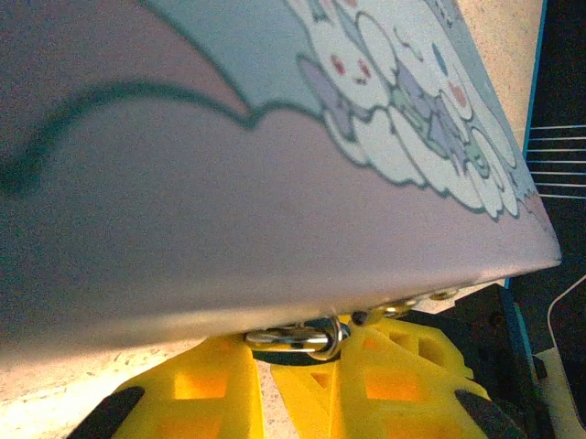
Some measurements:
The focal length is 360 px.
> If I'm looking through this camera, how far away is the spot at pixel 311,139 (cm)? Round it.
7 cm
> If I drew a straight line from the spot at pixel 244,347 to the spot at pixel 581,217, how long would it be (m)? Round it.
0.66 m
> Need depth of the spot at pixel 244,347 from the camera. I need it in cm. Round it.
8 cm
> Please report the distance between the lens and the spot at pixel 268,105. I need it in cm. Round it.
6 cm
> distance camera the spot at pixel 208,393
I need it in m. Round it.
0.07 m
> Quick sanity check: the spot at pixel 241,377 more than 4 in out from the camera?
no
